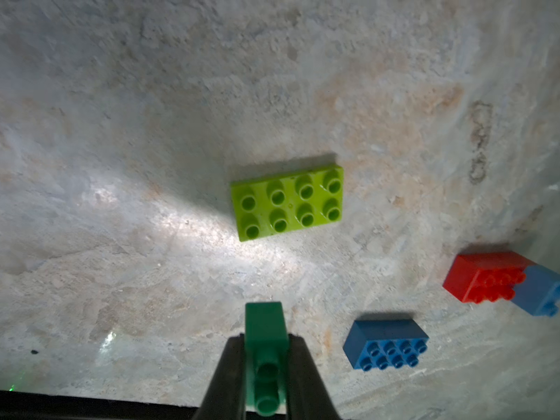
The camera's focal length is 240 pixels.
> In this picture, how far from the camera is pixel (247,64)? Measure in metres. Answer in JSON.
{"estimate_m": 0.110}
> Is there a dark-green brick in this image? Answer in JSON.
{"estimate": true}
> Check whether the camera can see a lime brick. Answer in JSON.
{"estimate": true}
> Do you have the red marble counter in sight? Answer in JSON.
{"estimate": false}
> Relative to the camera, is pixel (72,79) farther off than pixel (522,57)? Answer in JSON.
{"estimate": false}
